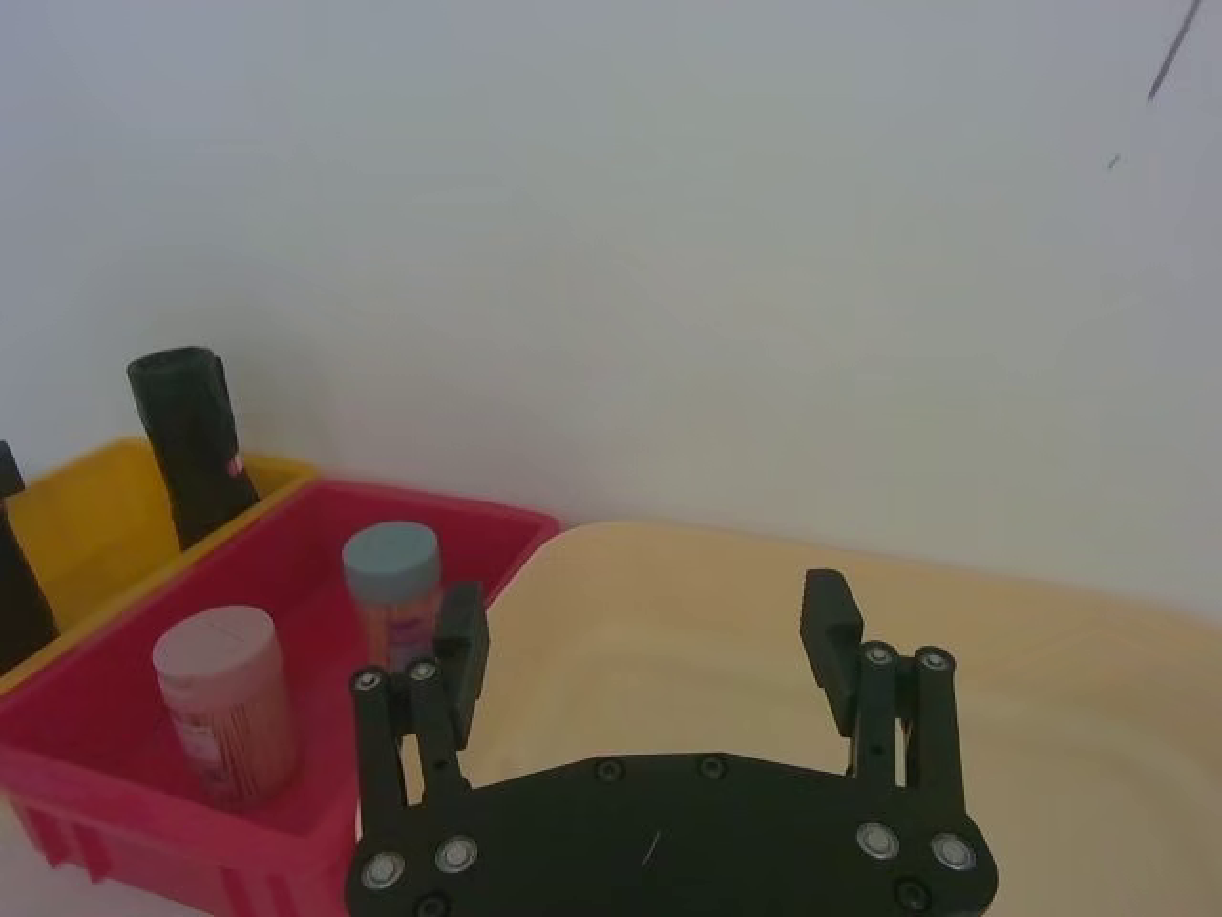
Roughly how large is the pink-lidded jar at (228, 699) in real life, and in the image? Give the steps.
Actual size: about 9.1 cm
Edges: (205, 612), (256, 803)
Size in the image = sqrt((256 - 205)^2 + (803 - 612)^2) = 198 px
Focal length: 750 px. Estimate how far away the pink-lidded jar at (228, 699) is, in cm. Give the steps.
Depth = focal length * actual size / size in the image = 750 * 9.1 / 198 = 34.5 cm
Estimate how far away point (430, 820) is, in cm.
10.8
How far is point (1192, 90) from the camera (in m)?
0.275
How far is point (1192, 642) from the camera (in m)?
0.349
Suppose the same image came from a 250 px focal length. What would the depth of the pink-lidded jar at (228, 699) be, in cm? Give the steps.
Depth = focal length * actual size / size in the image = 250 * 9.1 / 198 = 11.5 cm
